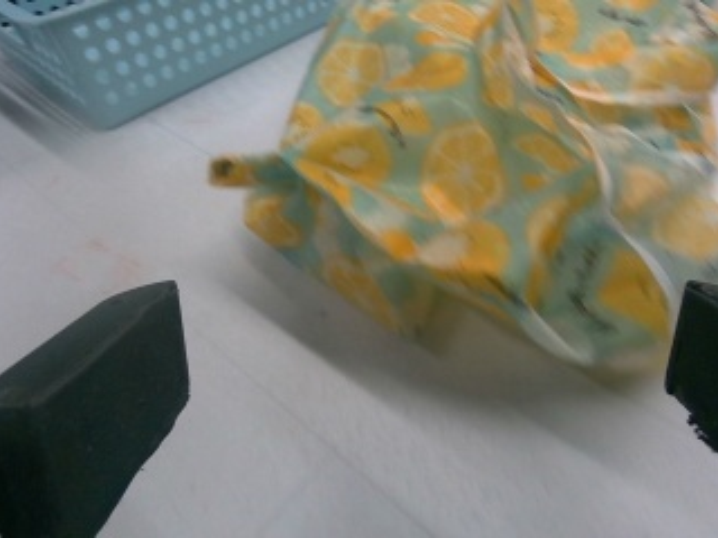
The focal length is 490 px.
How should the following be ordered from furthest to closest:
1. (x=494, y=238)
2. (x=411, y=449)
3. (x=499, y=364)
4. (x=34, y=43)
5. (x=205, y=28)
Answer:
1. (x=205, y=28)
2. (x=34, y=43)
3. (x=499, y=364)
4. (x=411, y=449)
5. (x=494, y=238)

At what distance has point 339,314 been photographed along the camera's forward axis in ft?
0.775

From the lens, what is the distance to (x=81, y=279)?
266 millimetres

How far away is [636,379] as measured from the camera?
0.202 m

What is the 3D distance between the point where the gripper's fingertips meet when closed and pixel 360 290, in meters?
0.099

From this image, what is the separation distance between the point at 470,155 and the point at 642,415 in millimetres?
139

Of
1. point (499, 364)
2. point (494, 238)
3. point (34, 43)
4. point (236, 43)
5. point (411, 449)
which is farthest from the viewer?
point (236, 43)

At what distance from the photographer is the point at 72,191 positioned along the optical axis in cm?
31.7

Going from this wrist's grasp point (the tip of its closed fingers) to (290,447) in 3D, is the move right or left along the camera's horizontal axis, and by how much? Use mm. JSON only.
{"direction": "left", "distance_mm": 41}

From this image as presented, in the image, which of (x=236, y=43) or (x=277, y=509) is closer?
(x=277, y=509)

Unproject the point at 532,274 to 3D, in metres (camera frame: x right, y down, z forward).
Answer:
(0.059, 0.002, 0.162)

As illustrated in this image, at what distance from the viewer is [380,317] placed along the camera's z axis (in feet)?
0.723

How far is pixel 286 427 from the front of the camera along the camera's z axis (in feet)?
0.662

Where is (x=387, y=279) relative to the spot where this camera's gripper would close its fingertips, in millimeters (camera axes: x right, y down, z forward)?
(-2, -2, 84)

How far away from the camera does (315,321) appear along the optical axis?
235 millimetres

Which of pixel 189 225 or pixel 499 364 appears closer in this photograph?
pixel 499 364

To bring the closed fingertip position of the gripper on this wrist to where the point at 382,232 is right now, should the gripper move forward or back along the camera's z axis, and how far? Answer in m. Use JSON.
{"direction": "forward", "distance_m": 0.059}

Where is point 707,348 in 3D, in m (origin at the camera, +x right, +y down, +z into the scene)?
(0.058, 0.013, 0.078)

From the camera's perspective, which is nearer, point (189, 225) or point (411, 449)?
point (411, 449)

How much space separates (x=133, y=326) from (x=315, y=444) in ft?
0.452

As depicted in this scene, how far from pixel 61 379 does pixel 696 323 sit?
0.096 metres

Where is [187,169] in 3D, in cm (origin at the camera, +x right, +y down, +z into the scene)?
(-11.2, -6.5, 32.4)

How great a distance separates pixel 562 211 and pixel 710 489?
117 mm

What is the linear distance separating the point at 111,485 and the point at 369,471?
133 millimetres

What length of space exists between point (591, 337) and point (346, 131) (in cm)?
14.8

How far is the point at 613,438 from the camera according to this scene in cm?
18.7

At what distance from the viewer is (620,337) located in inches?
6.60
